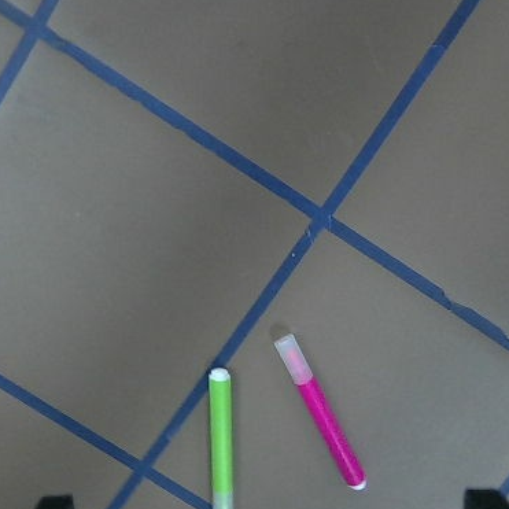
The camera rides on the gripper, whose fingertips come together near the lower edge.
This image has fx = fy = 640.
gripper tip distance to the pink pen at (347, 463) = 34.6 cm
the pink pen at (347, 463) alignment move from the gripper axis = right by 8.5 cm and down by 11.9 cm
